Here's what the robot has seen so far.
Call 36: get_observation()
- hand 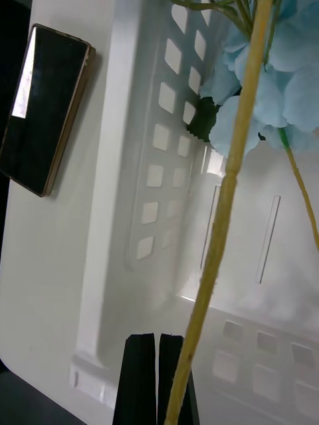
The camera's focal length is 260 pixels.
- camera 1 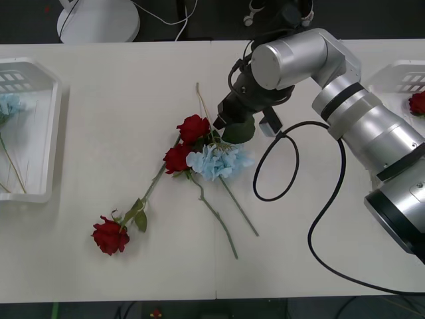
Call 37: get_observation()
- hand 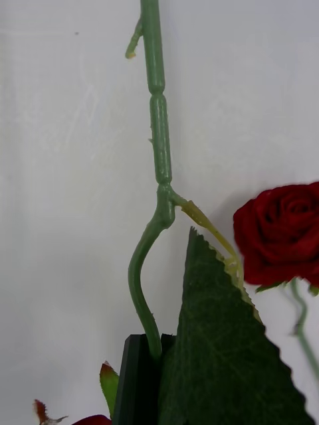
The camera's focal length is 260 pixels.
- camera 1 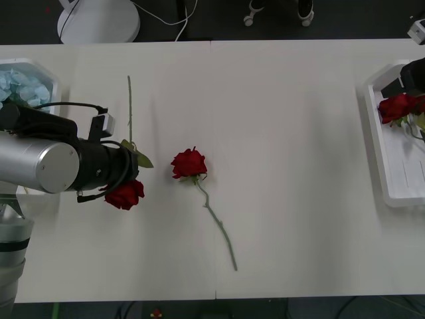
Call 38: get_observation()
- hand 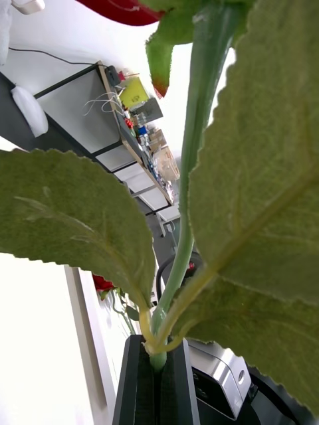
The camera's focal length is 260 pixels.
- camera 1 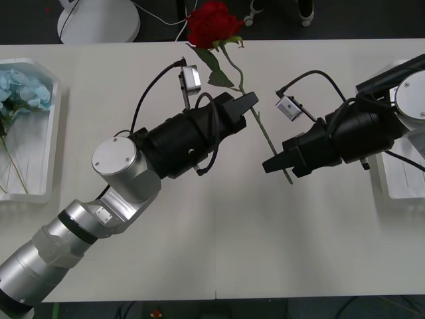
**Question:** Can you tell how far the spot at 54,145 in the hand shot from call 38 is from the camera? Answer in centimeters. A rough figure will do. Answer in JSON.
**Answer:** {"result_cm": 233}

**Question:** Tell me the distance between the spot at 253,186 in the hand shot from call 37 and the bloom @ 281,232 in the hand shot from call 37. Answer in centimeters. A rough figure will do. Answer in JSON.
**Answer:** {"result_cm": 6}

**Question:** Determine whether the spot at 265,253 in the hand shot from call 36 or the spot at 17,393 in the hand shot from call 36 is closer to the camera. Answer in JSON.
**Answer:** {"result": "spot at 265,253 in the hand shot from call 36"}

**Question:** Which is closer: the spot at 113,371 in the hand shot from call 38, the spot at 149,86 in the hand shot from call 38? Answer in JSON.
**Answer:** {"result": "spot at 113,371 in the hand shot from call 38"}

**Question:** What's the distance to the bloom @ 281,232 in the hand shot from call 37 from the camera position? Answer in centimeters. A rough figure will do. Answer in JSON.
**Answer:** {"result_cm": 17}

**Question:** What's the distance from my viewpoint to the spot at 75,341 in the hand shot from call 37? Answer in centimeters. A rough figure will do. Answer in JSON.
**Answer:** {"result_cm": 19}

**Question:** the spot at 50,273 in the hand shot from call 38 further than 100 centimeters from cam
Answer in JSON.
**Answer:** {"result": false}

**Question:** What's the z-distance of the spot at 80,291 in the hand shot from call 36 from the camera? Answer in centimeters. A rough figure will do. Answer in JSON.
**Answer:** {"result_cm": 30}

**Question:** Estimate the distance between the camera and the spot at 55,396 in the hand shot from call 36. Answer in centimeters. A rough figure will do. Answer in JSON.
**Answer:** {"result_cm": 33}

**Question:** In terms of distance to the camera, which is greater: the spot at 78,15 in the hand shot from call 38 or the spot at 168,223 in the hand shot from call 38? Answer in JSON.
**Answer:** {"result": "spot at 168,223 in the hand shot from call 38"}

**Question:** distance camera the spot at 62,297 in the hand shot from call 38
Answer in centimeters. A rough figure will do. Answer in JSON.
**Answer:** {"result_cm": 46}

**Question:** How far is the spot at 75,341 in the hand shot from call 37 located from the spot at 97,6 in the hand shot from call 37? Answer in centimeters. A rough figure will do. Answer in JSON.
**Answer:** {"result_cm": 23}

